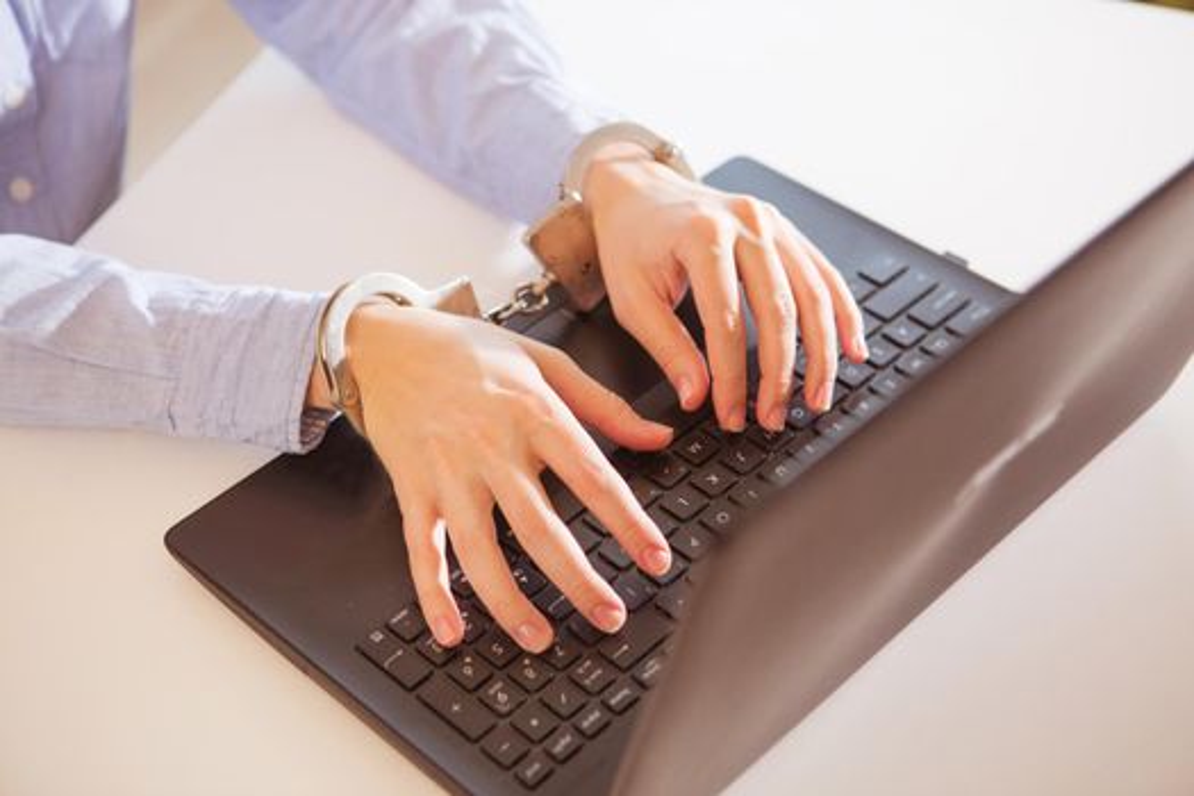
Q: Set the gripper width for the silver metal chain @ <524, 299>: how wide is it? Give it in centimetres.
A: 1.3 centimetres
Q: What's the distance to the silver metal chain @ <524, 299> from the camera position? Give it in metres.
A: 0.996 metres
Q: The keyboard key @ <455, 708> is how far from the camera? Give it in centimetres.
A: 82.1 centimetres
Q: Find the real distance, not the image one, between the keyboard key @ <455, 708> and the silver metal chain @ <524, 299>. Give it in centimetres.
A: 23.9 centimetres
